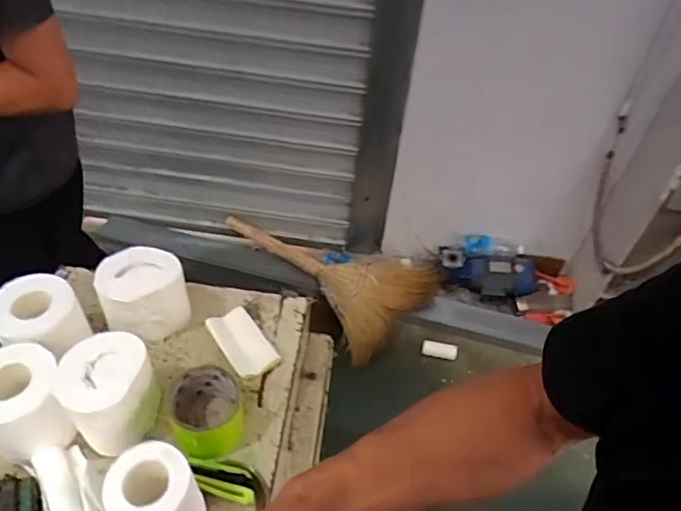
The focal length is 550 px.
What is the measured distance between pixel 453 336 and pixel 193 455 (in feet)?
4.088

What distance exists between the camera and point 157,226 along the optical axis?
6.005 feet

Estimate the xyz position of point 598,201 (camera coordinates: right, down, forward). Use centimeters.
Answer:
(81.1, -16.9, 173.3)

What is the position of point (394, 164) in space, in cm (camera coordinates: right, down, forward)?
(18.4, -31.1, 188.6)

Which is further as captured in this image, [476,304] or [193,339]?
[476,304]

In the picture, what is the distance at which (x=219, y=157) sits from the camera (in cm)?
168.8

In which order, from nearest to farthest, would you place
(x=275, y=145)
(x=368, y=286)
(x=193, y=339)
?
(x=193, y=339) < (x=275, y=145) < (x=368, y=286)

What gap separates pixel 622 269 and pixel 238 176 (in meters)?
1.228

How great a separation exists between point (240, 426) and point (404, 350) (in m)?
1.073

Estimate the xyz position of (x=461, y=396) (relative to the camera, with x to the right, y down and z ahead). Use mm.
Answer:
(94, 109, 428)

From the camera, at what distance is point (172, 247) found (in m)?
1.910

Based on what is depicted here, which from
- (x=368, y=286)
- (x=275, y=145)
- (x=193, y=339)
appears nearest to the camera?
(x=193, y=339)

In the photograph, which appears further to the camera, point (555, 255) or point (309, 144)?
point (555, 255)

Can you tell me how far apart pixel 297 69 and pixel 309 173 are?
13.99 inches

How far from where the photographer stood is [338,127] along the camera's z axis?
5.082ft

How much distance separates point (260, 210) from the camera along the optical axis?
6.058ft

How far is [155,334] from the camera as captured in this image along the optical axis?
741 millimetres

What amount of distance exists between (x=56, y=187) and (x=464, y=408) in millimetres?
874

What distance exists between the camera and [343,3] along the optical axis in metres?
1.233

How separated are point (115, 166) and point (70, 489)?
132.5 centimetres

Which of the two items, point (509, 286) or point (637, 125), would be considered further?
point (509, 286)

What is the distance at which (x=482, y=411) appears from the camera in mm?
418

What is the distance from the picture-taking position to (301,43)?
135.3cm
